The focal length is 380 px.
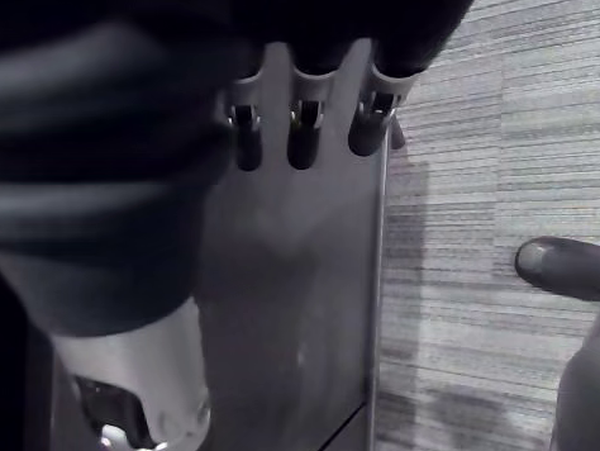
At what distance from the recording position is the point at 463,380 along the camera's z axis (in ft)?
1.977

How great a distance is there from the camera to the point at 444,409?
0.608 metres

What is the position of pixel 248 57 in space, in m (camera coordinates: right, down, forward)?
(-0.008, -0.025, 0.058)

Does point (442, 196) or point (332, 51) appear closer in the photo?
point (332, 51)

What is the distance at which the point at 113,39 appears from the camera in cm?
4.2

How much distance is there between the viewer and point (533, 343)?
0.576 metres

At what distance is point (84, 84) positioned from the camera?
0.136 ft

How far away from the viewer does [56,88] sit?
0.134 ft

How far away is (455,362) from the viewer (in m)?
0.611

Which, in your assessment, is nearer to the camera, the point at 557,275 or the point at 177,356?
the point at 177,356

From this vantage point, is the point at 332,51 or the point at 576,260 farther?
the point at 576,260

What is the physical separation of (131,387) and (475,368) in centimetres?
64.2

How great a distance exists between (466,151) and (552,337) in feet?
0.966

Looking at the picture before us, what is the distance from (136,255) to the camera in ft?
0.165

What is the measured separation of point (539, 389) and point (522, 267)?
0.558 ft

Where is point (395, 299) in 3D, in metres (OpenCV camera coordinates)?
(0.156, 0.124, 0.658)

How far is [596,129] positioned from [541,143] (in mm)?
63

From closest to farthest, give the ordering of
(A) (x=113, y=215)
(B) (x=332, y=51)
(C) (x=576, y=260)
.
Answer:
(A) (x=113, y=215) < (B) (x=332, y=51) < (C) (x=576, y=260)

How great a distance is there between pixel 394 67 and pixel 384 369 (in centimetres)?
62.7

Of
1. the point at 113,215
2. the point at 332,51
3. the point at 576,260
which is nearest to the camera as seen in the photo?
the point at 113,215

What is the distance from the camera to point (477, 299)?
61.1cm

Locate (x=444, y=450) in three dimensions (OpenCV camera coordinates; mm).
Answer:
(222, 347, 599)

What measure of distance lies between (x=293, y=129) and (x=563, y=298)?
1.841 feet
